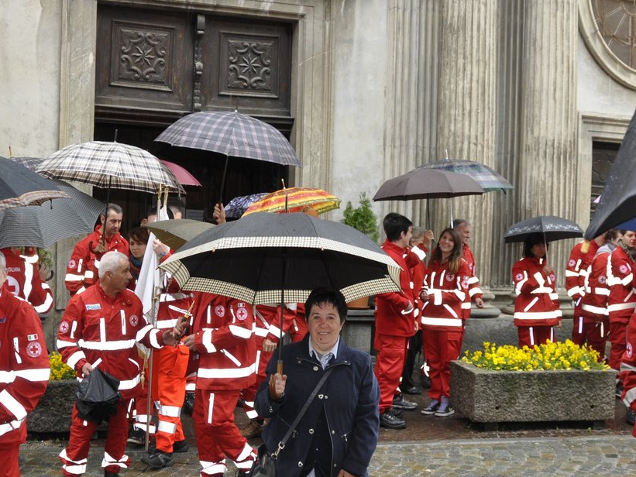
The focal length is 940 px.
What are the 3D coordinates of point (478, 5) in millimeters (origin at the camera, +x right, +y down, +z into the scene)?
(2052, -3009, 12729)

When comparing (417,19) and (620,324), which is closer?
(620,324)

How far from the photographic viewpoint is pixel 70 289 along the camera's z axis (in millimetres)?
9842

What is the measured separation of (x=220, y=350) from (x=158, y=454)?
4.54 feet

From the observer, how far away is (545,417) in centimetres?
936

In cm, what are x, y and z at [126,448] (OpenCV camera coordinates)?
(-168, 185, 806)

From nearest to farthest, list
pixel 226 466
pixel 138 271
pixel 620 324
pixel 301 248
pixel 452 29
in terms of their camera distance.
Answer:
pixel 301 248, pixel 226 466, pixel 138 271, pixel 620 324, pixel 452 29

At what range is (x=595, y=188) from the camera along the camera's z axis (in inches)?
571

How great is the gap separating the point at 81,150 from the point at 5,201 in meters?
3.07

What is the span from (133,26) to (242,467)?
6873mm

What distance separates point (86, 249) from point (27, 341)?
497cm

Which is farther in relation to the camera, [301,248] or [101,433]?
[101,433]

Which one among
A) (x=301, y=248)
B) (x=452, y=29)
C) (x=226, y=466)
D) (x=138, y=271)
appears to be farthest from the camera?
(x=452, y=29)

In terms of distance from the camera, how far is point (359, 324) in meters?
11.9

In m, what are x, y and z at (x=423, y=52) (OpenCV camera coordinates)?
(1.38, -2.48, 12.99)

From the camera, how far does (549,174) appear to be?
43.6 ft

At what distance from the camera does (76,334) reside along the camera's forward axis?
6.75 m

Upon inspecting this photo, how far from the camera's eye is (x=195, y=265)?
475 cm

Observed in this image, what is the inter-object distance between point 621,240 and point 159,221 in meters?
5.49

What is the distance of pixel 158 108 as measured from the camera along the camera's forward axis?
11995mm

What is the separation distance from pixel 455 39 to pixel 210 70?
3.22 metres

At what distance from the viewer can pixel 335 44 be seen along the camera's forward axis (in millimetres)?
12648
